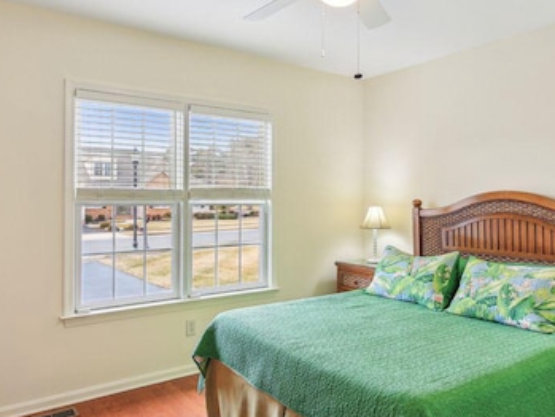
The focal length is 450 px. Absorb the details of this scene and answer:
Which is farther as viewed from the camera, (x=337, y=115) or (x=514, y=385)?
(x=337, y=115)

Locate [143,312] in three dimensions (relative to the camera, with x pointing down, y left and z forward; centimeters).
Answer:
(78, 100, 332)

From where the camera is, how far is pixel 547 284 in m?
2.60

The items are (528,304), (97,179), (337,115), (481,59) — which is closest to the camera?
(528,304)

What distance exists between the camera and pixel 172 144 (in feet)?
11.4

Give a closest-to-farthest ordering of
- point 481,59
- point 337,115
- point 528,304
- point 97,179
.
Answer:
point 528,304 < point 97,179 < point 481,59 < point 337,115

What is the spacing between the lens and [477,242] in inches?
142

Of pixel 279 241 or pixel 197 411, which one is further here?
pixel 279 241

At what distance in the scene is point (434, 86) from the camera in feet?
13.3

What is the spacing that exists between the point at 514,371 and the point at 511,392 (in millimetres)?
106

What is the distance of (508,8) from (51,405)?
394cm

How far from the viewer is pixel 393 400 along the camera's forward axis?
168 centimetres

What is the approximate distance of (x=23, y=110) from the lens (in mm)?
2820

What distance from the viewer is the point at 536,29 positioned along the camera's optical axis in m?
3.35

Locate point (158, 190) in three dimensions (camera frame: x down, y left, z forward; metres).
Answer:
(-0.14, 0.91, 3.40)

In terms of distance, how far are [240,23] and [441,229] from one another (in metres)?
2.31

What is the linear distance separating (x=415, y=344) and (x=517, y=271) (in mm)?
966

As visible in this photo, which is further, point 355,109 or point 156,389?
point 355,109

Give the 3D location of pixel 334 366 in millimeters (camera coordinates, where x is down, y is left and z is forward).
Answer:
(689, -245, 1977)

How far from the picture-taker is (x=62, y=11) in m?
2.92

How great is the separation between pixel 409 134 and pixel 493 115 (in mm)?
787

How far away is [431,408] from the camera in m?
1.62

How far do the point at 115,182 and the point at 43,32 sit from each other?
42.1 inches
